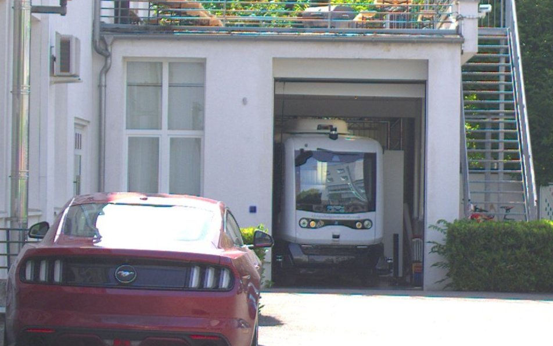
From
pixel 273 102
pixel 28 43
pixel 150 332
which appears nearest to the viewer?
pixel 150 332

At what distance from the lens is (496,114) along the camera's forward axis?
3739cm

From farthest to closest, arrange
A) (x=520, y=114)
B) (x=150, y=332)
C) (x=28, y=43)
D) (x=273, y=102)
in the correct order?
(x=520, y=114)
(x=273, y=102)
(x=28, y=43)
(x=150, y=332)

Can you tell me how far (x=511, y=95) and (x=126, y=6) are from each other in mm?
10708

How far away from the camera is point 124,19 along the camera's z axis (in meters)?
34.4

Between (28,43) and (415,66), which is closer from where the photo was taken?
(28,43)

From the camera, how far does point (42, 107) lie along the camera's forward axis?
22588 mm

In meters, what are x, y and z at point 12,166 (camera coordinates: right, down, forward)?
(-2.99, -0.08, 22.60)

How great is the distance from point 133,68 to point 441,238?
666cm

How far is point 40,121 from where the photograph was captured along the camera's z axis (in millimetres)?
22677

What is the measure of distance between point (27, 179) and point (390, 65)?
10.2 m

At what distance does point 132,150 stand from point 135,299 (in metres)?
17.3

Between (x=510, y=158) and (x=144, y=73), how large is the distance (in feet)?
28.4

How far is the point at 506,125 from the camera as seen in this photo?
1471 inches

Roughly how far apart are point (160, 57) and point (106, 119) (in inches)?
56.2

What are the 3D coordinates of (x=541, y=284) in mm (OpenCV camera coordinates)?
(3892, 1615, 29136)

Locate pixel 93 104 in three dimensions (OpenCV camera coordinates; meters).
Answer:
(-2.66, -0.99, 29.09)

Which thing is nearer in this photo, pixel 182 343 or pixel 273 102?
pixel 182 343

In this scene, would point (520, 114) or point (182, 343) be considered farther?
point (520, 114)

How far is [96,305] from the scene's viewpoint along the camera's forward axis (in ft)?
46.7

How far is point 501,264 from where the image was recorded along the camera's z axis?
29.2 metres

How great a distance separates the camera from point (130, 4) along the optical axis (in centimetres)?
3504

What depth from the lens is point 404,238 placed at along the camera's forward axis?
117ft
